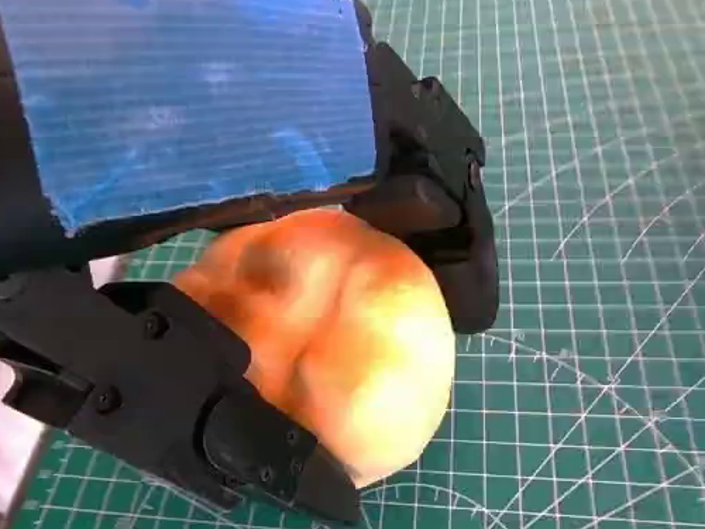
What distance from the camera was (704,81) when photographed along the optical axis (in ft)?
0.800

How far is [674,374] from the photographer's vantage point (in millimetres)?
167

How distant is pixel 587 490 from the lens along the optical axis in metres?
0.151

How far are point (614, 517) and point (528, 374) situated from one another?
0.047m

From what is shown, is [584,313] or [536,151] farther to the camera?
[536,151]

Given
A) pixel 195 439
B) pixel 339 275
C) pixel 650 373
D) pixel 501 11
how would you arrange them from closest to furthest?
pixel 195 439, pixel 339 275, pixel 650 373, pixel 501 11

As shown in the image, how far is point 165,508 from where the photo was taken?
168mm

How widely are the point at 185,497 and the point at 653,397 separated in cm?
14.6

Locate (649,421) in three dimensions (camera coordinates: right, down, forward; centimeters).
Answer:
(8.8, 4.6, 16.0)

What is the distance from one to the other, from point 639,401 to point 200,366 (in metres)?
0.136

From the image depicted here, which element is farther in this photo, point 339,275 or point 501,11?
point 501,11

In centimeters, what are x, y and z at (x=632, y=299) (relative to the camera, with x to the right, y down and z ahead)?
(9.5, 1.2, 18.5)

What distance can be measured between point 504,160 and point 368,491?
146 mm

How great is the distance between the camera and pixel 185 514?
166mm

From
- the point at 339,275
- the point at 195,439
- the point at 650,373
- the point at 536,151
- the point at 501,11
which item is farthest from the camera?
the point at 501,11

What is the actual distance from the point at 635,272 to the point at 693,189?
0.048m

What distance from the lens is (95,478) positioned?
0.581 feet

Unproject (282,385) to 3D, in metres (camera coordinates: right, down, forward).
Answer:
(-0.016, 0.027, 0.124)

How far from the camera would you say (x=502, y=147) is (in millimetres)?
240

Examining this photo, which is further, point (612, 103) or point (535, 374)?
point (612, 103)

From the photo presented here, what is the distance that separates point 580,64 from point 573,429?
0.603 feet

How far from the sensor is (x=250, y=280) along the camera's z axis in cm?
13.0

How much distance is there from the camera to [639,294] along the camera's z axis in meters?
0.186
